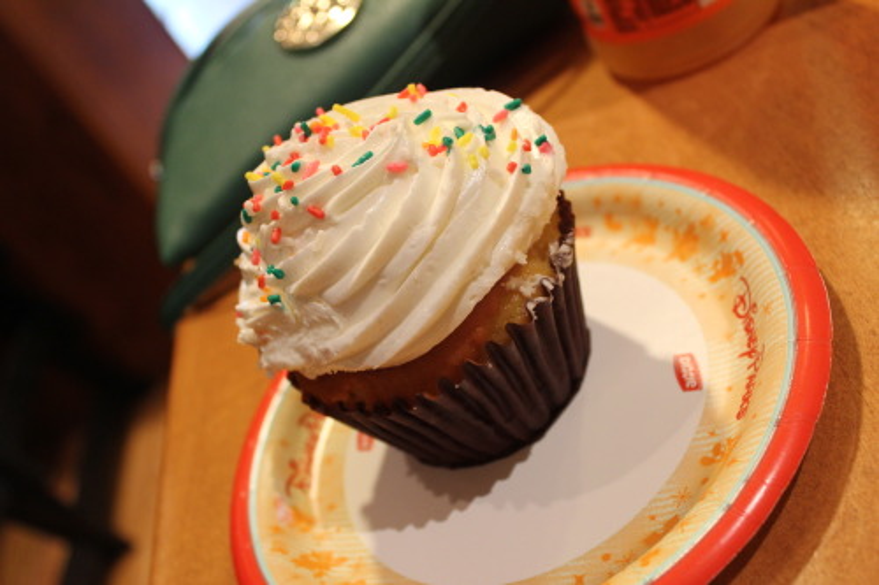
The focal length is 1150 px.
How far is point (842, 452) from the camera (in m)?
0.249
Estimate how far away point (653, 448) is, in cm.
27.6
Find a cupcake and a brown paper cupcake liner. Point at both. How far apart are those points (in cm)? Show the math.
Cupcake: at (417, 271), depth ≈ 25.8 cm
Brown paper cupcake liner: at (496, 383), depth ≈ 27.7 cm
Difference in the image plane ≈ 3.3 cm
Depth difference = 27.7 - 25.8 = 1.9 cm
Straight-line distance = √(difference in the image plane² + depth difference²) = √(3.3² + 1.9²) = 3.8 cm
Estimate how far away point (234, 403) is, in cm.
36.3
